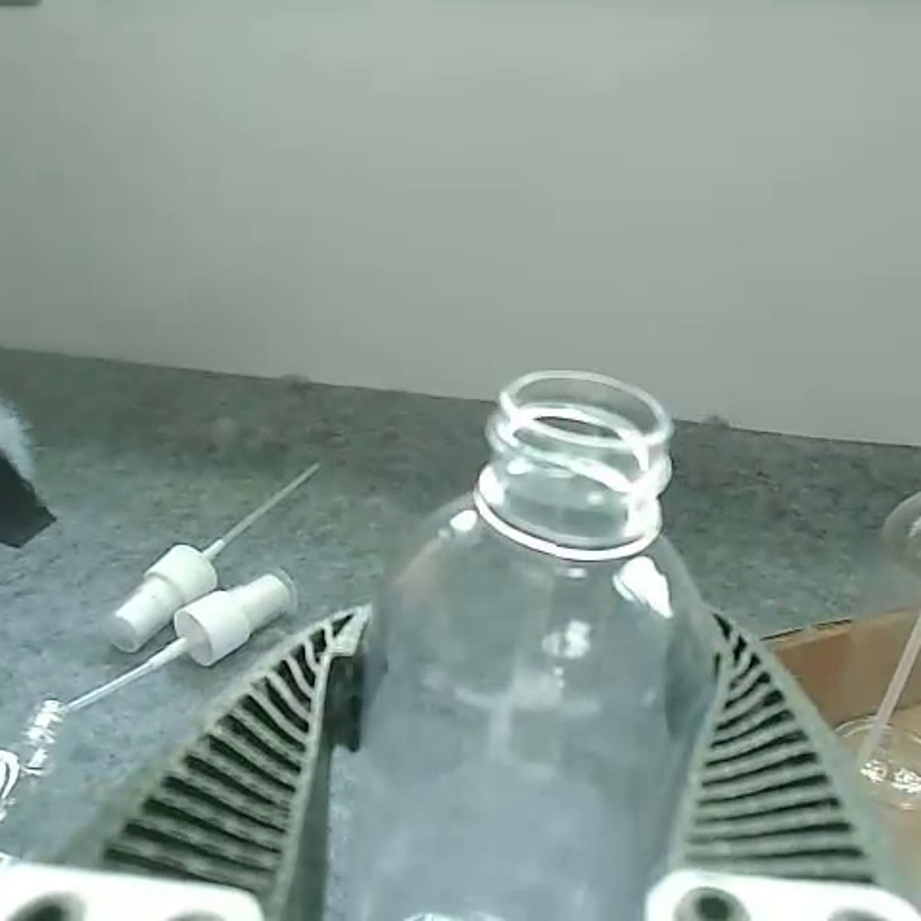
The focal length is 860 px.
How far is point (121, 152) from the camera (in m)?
0.484
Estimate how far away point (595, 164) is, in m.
0.417
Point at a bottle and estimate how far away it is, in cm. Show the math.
Position in the image: (543, 643)
Endpoints: (368, 639), (712, 664)
Span in the image = sqrt((712 - 368)**2 + (664 - 639)**2) = 345 px
Physical span ~ 4.6 cm
Depth = focal length * physical span / span in the image = 860 * 4.6 / 345 = 11.5 cm
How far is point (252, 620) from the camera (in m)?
0.314
